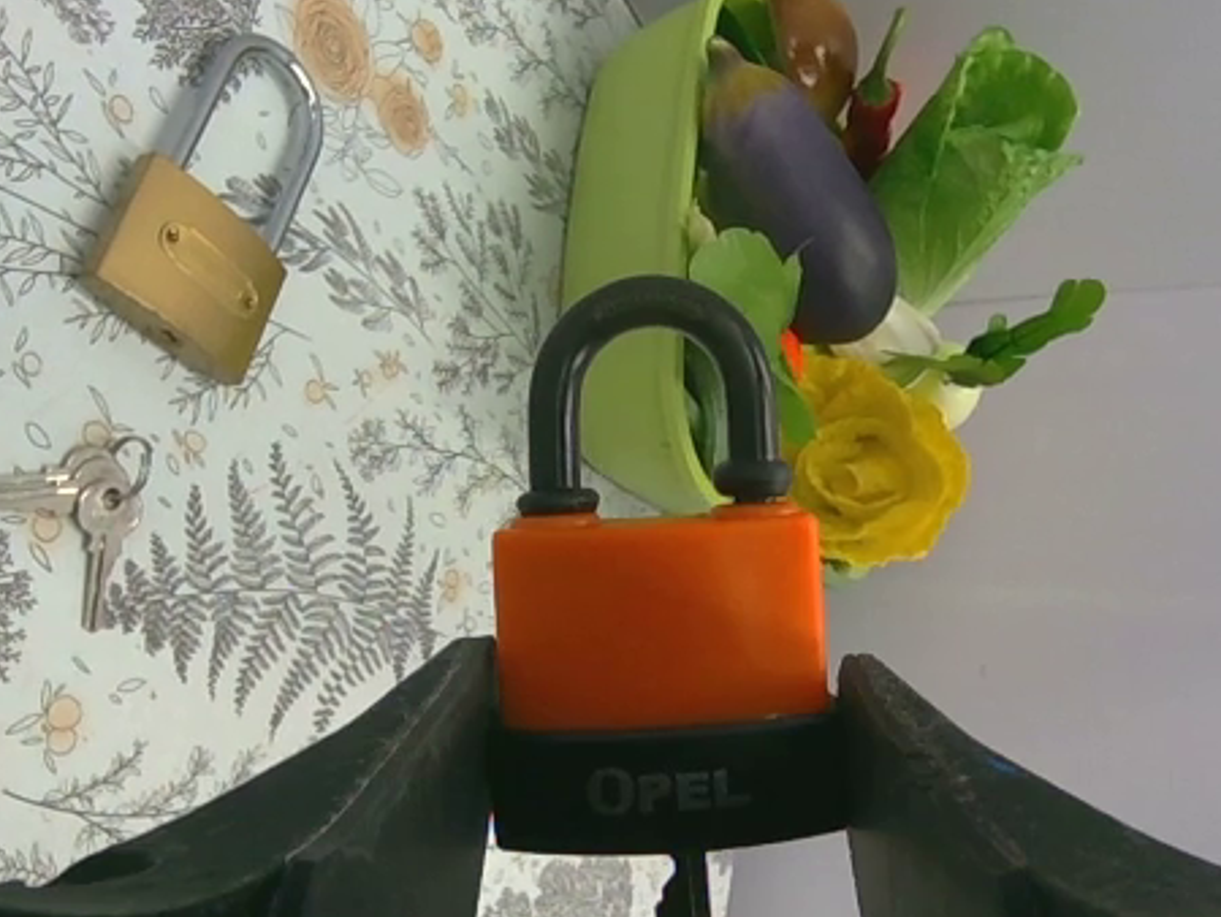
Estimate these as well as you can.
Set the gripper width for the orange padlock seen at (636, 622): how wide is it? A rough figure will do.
Roughly 0.03 m.

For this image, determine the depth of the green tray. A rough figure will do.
Roughly 0.49 m.

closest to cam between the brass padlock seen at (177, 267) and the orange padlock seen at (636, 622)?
The orange padlock.

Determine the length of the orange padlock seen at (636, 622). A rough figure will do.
Roughly 0.05 m.

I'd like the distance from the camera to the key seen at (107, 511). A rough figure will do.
Roughly 0.30 m.

